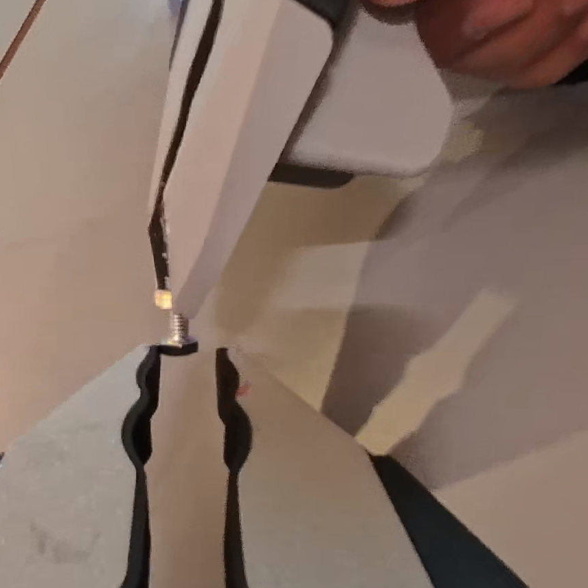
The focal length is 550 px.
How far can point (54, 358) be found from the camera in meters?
0.255

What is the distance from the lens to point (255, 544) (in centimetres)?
7.3

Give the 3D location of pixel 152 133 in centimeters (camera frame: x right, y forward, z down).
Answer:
(-8.6, 32.9, -8.8)

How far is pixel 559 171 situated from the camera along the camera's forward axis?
20.6cm

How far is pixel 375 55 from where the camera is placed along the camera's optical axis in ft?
0.445

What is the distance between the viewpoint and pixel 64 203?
1.083 feet

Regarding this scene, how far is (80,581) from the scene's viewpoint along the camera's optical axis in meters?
0.063

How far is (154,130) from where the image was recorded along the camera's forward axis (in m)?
0.329

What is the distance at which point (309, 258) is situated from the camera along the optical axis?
8.94 inches

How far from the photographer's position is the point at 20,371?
10.28 inches

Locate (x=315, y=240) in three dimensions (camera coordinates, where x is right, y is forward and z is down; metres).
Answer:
(0.005, 0.231, -0.018)

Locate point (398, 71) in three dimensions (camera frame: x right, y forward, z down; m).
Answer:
(0.019, 0.139, -0.046)
